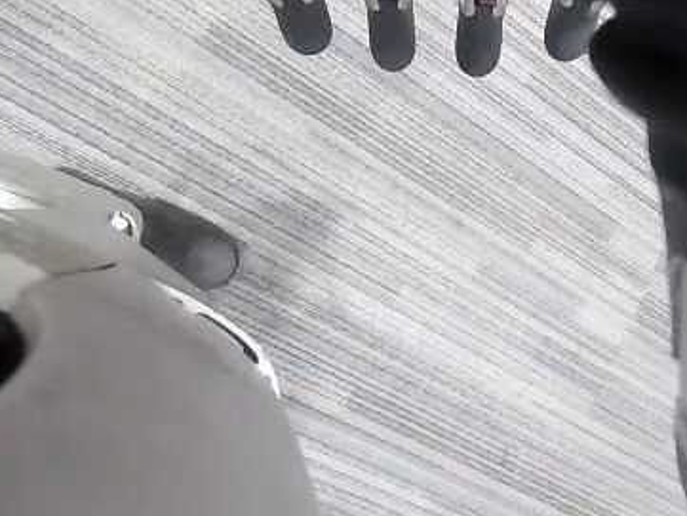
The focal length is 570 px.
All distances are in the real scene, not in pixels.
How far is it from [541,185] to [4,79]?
50.9 cm

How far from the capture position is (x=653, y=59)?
6.3 centimetres

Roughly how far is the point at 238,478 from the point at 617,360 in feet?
2.077

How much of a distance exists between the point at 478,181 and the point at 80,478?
53.9 centimetres

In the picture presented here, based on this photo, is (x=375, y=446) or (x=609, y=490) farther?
(x=609, y=490)

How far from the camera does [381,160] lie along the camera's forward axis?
1.918 feet

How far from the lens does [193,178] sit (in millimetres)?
559

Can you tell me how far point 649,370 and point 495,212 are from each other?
289mm

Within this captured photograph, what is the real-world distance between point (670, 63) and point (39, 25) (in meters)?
0.573

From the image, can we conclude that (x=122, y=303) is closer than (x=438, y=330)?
Yes

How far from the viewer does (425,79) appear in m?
0.580

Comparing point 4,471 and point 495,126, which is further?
point 495,126

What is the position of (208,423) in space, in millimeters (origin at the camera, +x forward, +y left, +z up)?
(150, 30, -38)

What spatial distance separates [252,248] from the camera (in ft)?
1.900

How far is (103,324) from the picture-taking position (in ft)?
0.552

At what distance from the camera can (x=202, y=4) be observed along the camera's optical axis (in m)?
0.538

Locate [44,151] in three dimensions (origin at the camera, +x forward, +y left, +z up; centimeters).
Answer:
(54.0, 24.5, 9.3)

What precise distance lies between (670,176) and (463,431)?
610 mm

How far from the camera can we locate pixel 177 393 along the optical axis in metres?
0.152

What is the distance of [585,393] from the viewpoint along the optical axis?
659 millimetres

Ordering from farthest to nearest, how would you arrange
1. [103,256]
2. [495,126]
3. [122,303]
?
1. [495,126]
2. [103,256]
3. [122,303]

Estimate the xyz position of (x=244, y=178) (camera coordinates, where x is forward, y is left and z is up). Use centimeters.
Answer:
(56.7, 9.0, 7.7)

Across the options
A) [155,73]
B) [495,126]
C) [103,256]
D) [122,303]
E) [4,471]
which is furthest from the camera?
[495,126]
